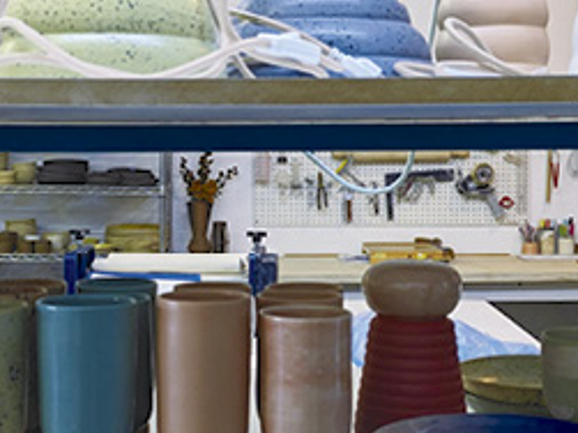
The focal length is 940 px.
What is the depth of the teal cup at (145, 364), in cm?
83.5
